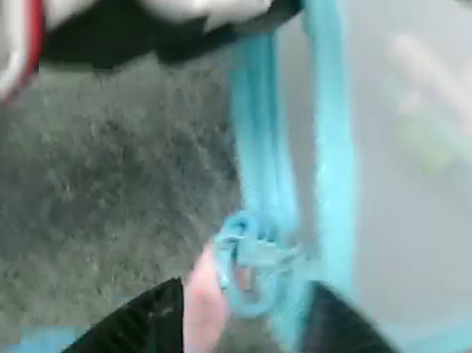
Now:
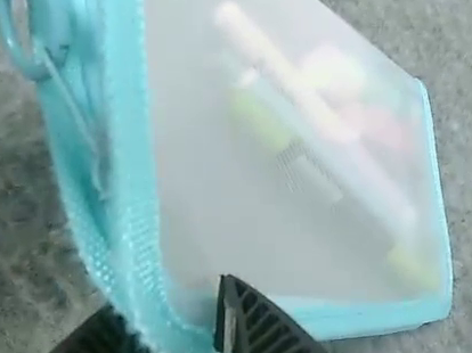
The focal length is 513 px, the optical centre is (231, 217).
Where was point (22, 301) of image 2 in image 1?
[201, 170]
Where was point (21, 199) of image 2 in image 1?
[208, 84]
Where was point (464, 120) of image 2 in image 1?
out of view
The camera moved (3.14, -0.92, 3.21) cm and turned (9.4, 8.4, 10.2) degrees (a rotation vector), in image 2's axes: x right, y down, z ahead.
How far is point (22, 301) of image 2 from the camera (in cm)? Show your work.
Match in image 1: (201, 170)
Lens distortion: small
With the camera's turn undone = (201, 170) rotated by (-9.4, -8.4, -10.2) degrees = (124, 267)
Parallax in x = 124 - 22 = 102 px
Pixels from centre = 124 - 231 = -107 px
Depth = (focal length * move right - pixels from centre * move ahead) / parallax = (513 * 3.14 - (-107) * 3.21) / 102 = (1610.82 - (-343.47)) / 102 = 1954.29 / 102 = 19.2 cm
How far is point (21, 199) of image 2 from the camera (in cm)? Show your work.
Match in image 1: (208, 84)
Lens distortion: small
With the camera's turn undone = (208, 84) rotated by (-9.4, -8.4, -10.2) degrees = (118, 182)
Parallax in x = 118 - 21 = 97 px
Pixels from centre = 118 - 231 = -113 px
Depth = (focal length * move right - pixels from centre * move ahead) / parallax = (513 * 3.14 - (-113) * 3.21) / 97 = (1610.82 - (-362.73)) / 97 = 1973.55 / 97 = 20.3 cm
